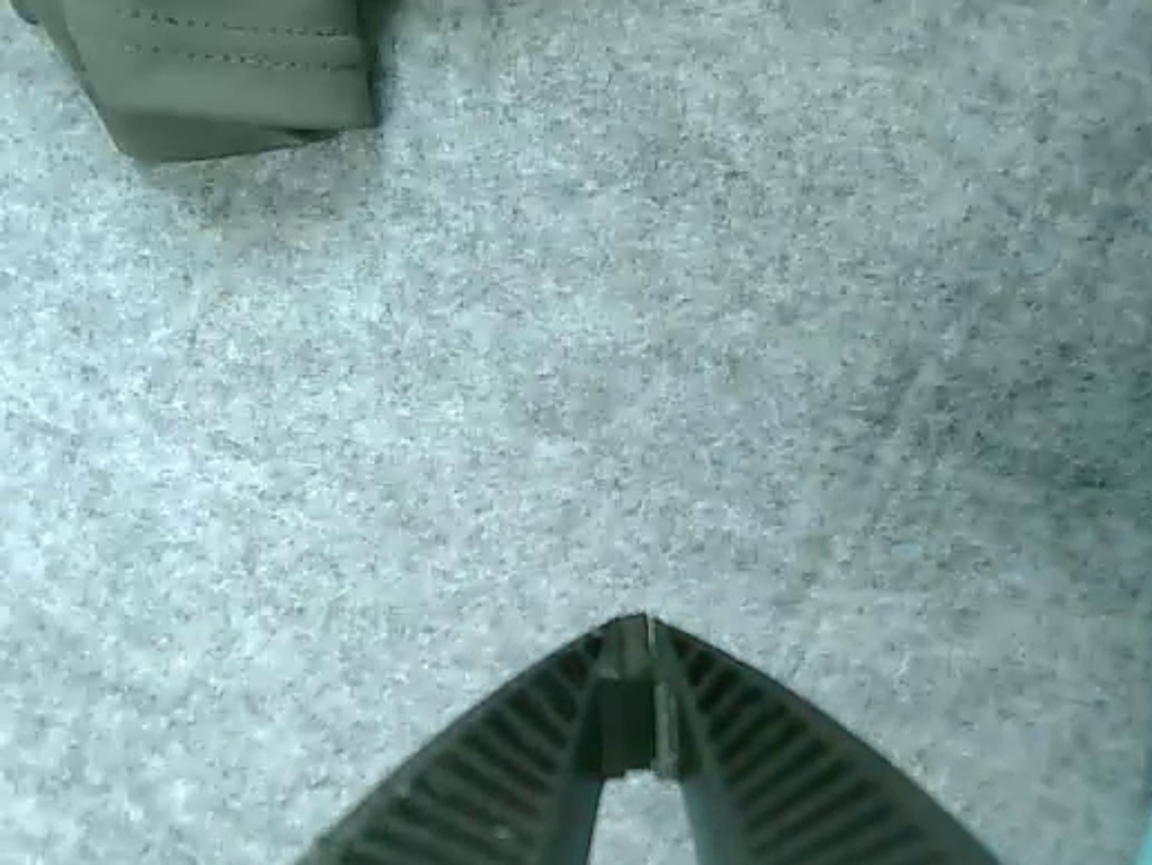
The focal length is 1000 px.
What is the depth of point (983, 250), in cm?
20.3
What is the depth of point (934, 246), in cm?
20.4
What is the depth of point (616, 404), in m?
0.212
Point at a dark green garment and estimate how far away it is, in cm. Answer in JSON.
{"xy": [212, 41], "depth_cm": 18.7}
